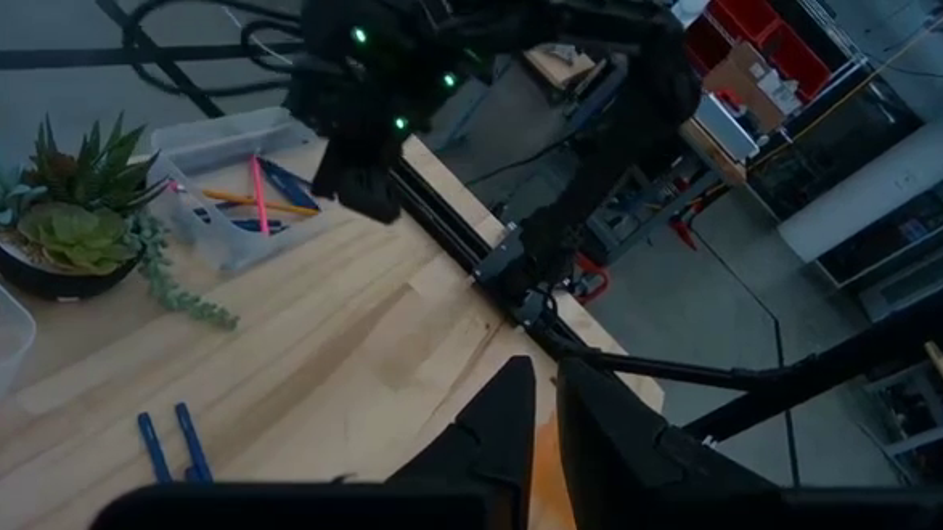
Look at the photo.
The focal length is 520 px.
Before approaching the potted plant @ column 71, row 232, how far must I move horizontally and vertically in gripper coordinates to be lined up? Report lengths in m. 0.336 metres to the left, then 0.033 metres down.
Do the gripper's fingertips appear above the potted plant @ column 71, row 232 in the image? No.
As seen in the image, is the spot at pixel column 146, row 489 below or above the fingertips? Below.
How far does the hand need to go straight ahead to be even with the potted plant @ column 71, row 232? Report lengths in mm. About 283 millimetres.
